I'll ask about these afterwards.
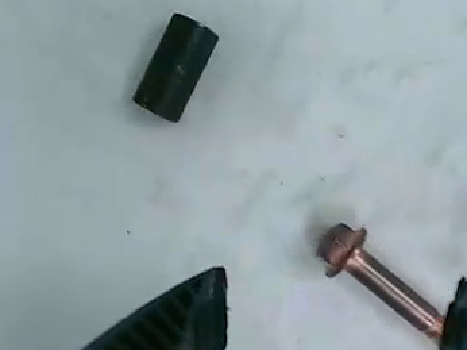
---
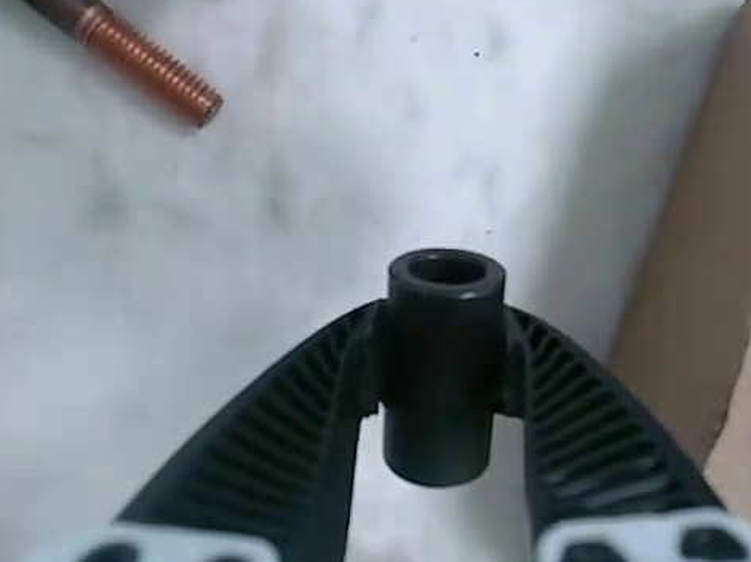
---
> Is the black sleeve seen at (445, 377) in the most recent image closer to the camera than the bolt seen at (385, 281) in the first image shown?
yep
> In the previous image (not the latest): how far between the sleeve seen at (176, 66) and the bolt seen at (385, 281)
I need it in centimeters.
11.0
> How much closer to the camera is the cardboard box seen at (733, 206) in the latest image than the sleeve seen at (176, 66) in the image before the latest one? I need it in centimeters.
7.0
